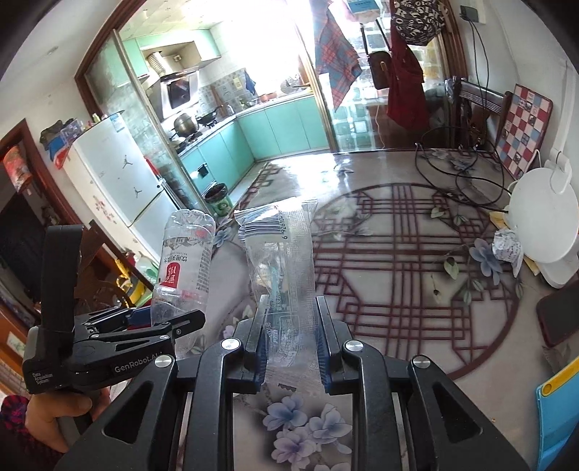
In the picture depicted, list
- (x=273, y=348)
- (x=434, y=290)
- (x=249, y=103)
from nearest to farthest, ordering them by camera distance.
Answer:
(x=273, y=348), (x=434, y=290), (x=249, y=103)

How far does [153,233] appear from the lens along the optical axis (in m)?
1.585

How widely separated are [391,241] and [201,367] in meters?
0.362

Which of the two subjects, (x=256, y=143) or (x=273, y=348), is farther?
(x=256, y=143)

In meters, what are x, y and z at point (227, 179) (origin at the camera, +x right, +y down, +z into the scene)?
(-0.736, -0.753, 2.457)

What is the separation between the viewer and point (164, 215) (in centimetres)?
168.4

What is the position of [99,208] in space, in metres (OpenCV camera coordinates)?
(-1.581, -0.296, 1.328)

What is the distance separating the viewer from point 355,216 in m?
0.432

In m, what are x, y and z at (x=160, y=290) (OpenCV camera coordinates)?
(-0.121, 0.043, 0.181)

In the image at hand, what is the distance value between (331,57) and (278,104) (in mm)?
1761

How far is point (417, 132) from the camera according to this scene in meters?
0.873

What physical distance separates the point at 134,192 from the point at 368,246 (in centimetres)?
174.3

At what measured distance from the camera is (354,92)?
88.8cm

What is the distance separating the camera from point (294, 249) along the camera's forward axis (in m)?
0.108

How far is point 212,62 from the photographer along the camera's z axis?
92.31 inches

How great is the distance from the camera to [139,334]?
127mm

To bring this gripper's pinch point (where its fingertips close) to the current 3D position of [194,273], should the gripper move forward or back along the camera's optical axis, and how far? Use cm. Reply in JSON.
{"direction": "forward", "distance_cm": 6.6}

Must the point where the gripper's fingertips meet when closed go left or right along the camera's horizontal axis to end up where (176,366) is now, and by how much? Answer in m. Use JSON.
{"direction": "left", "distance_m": 0.042}

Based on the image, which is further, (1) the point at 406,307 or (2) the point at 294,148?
(2) the point at 294,148

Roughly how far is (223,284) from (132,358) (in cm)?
32.0

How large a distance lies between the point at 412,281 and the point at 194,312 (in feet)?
0.948

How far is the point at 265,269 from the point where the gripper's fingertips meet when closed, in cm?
3.6

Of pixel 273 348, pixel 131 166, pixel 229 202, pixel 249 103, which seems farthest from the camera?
pixel 249 103

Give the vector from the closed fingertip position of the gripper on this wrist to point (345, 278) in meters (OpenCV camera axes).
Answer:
(0.085, 0.016, 0.210)

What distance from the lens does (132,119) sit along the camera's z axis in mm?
1322

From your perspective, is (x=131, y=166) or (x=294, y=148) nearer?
(x=131, y=166)

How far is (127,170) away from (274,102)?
1.849m
